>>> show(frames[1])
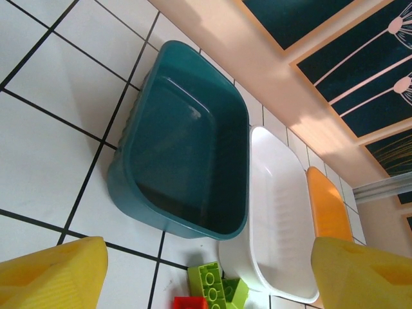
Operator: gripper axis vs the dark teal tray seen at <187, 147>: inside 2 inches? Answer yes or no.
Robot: no
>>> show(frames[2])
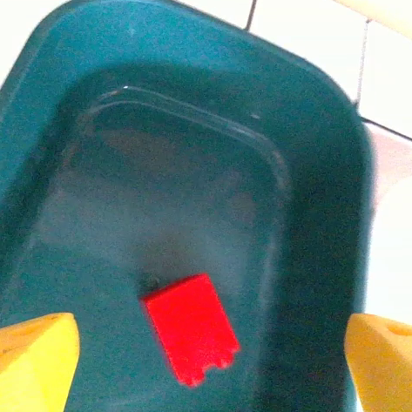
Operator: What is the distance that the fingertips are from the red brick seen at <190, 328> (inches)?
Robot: around 2.6 inches
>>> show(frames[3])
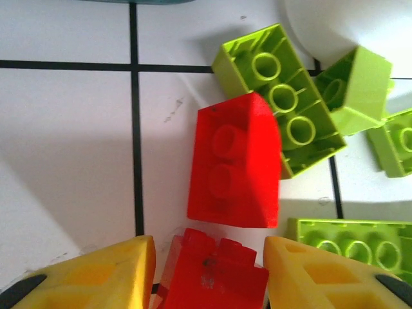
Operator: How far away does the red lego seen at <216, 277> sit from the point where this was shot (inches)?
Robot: around 3.4 inches
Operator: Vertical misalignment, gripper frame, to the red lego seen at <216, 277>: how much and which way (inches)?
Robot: down: 0.1 inches
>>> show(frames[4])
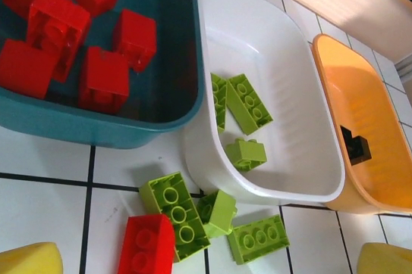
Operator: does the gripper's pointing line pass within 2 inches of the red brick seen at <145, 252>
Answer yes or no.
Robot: no
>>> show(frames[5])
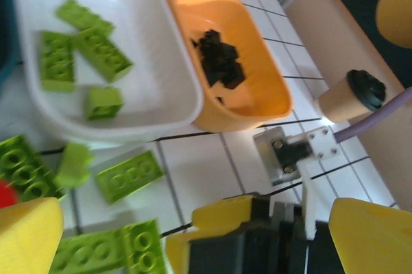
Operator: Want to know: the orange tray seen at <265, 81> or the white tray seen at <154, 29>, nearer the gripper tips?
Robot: the white tray
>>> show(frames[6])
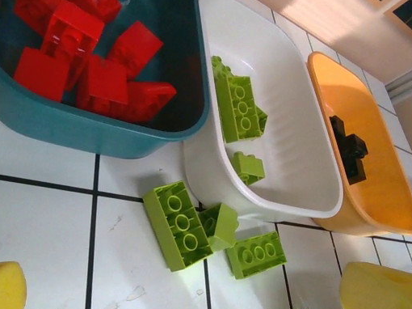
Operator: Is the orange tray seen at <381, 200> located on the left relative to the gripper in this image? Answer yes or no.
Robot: no
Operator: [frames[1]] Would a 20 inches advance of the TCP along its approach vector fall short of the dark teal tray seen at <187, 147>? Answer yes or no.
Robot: no
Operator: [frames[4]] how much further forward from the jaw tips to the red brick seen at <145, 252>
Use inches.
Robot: around 3.2 inches
